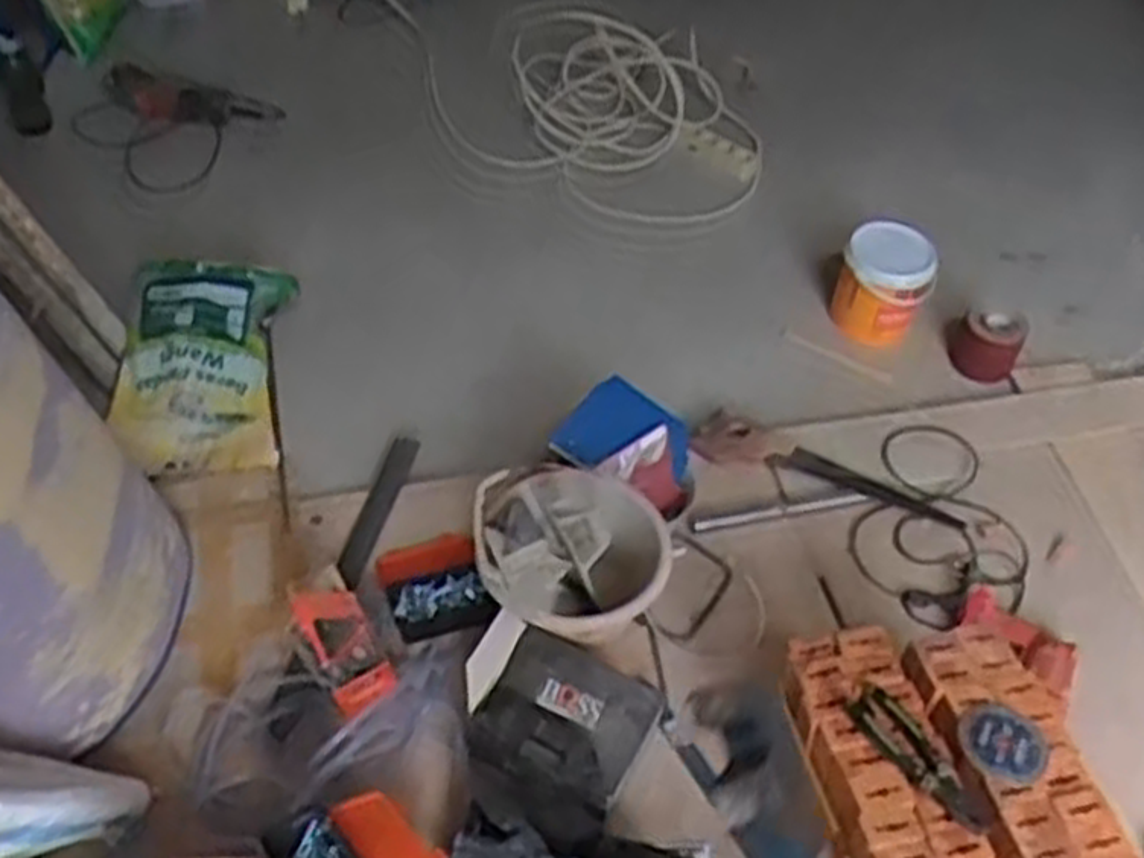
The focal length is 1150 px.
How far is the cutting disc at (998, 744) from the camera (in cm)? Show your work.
Edges: (960, 720), (1046, 769)
Physical span ≈ 11.2 cm
Span in pixels = √((1046 - 960)² + (769 - 720)²) = 99 px
Depth = focal length × physical span / span in pixels = 1150 × 11.2 / 99 = 130.1 cm
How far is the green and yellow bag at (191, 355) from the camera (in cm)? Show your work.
Edges: (203, 261), (203, 473)
Physical span ≈ 34.5 cm
Span in pixels = 473 - 261 = 212 px
Depth = focal length × physical span / span in pixels = 1150 × 34.5 / 212 = 187.1 cm
